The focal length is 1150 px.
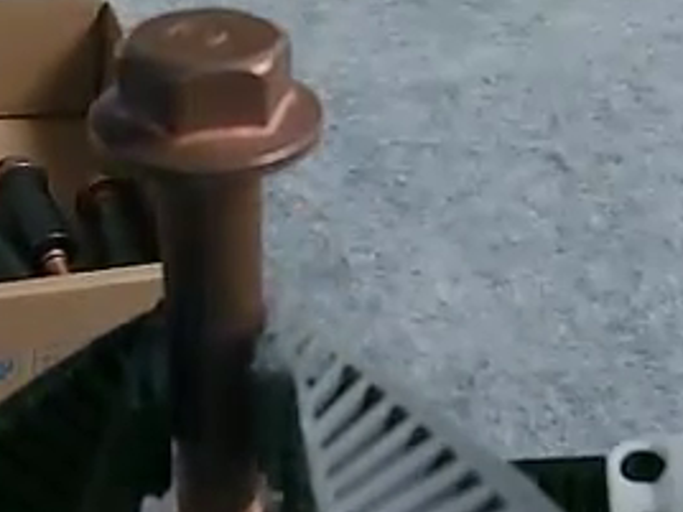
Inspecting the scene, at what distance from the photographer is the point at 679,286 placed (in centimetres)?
40.6

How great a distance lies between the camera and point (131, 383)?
0.114m

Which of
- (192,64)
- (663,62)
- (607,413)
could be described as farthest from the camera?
(663,62)

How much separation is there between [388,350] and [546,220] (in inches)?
4.10

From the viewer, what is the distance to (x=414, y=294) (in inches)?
14.57

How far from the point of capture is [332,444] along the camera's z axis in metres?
0.104

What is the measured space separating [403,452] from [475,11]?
1.554 feet

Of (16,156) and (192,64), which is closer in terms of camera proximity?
(192,64)

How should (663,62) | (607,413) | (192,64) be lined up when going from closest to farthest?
(192,64)
(607,413)
(663,62)

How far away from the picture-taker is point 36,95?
411 millimetres

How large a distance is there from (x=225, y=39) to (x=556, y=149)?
37.5 centimetres

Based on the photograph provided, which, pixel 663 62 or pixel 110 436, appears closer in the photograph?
pixel 110 436

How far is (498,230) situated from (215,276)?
30.8cm

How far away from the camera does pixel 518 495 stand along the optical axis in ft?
0.320

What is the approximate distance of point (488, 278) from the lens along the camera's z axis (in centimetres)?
38.5

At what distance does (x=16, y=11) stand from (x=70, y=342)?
0.501 feet

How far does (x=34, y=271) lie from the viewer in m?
0.331

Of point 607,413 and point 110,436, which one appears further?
point 607,413

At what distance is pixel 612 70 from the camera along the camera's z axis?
0.529 m

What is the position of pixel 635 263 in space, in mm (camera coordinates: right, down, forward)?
(102, 2, 410)

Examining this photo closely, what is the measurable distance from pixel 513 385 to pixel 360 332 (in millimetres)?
47

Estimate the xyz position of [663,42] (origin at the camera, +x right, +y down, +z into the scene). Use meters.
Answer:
(0.155, -0.104, 0.563)

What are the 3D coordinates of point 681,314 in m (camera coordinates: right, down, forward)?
(0.111, 0.019, 0.392)
